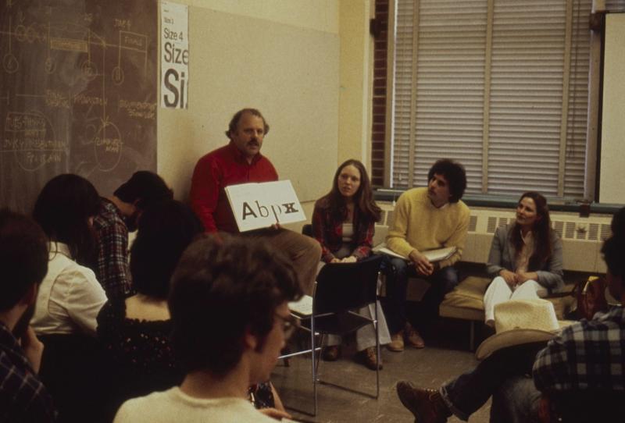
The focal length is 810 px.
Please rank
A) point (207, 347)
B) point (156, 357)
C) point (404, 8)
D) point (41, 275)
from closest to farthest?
point (207, 347) < point (41, 275) < point (156, 357) < point (404, 8)

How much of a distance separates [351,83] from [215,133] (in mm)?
1808

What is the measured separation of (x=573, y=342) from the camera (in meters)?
2.39

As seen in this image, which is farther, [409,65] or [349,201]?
[409,65]

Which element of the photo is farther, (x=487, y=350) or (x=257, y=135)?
(x=257, y=135)

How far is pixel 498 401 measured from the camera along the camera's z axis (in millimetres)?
3205

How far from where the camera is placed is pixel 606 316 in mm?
2395

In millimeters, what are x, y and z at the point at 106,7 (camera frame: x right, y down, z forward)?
(-1087, -1079, 4266)

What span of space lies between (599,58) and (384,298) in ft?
8.30

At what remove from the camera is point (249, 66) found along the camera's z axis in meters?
5.55

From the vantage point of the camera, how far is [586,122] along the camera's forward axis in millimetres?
6309

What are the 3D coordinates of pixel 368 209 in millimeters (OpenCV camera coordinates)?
(386, -13, 5578)

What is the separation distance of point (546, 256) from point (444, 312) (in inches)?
31.1

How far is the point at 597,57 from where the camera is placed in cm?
621

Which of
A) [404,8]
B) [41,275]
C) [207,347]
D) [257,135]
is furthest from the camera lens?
[404,8]

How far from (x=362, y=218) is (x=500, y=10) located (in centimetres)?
220

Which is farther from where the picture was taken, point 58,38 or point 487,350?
point 58,38

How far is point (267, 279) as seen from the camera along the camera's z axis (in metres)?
1.36

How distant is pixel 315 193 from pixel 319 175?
162mm

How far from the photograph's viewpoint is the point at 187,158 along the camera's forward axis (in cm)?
505

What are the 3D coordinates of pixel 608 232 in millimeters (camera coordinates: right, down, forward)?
(2128, 154, 5797)

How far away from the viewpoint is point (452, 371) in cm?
509

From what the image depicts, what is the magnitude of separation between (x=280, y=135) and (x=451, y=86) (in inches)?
64.5
